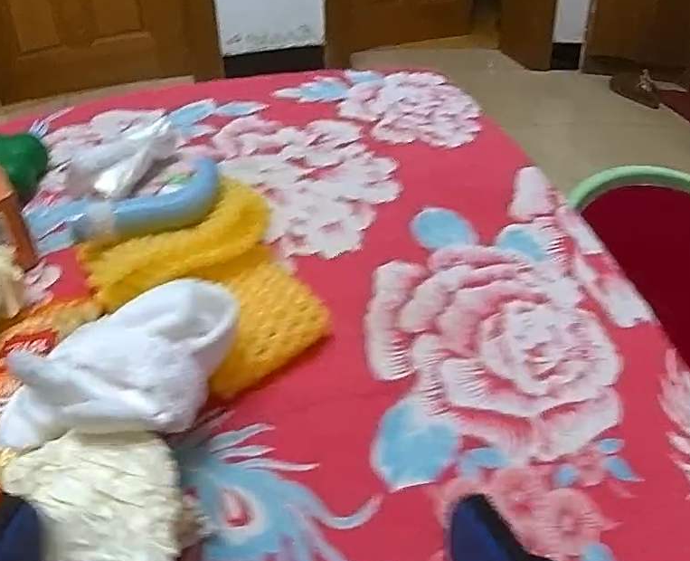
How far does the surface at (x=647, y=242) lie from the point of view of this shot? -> 39.4 cm
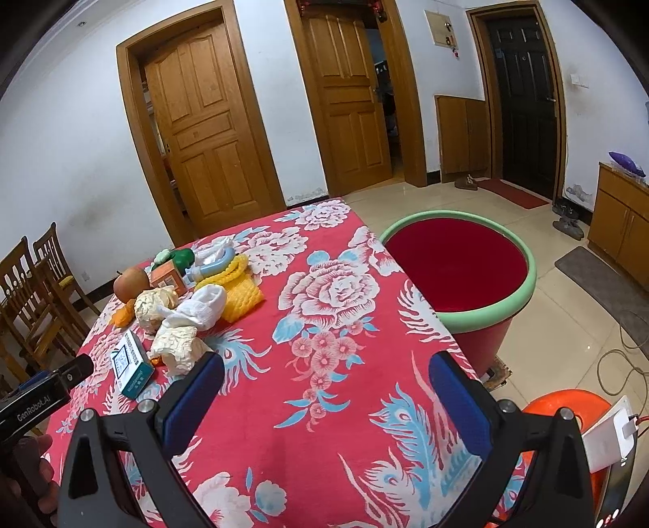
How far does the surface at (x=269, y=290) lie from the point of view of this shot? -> 30.1 cm
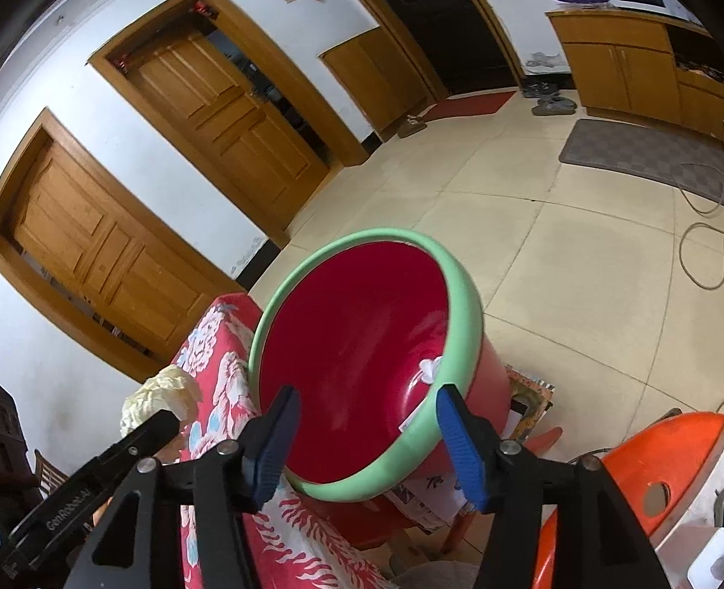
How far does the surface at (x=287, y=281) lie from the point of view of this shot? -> 32.7 cm
